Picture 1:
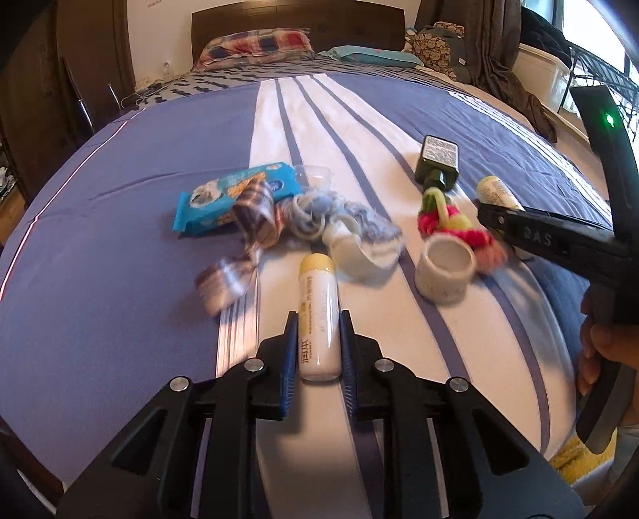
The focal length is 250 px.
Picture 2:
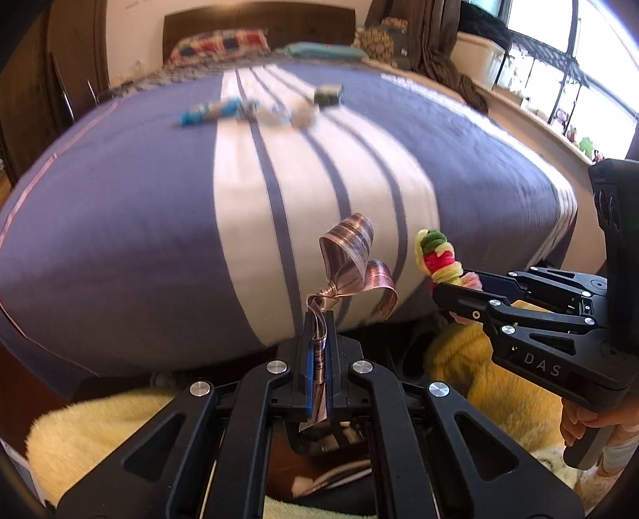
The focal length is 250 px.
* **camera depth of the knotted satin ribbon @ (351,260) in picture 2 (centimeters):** 11.3
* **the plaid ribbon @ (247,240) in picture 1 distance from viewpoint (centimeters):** 14.1
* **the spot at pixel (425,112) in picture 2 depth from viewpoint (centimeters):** 42.6
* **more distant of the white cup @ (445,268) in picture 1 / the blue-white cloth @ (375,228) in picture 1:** blue-white cloth
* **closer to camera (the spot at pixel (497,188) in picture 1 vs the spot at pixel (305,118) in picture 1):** spot at pixel (497,188) in picture 1
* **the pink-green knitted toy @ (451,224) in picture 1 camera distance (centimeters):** 13.5
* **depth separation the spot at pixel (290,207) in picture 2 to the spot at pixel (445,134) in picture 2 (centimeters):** 13.4
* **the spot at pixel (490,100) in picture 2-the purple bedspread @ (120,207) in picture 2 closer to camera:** purple bedspread @ (120,207) in picture 2
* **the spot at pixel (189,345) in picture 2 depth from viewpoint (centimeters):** 22.5
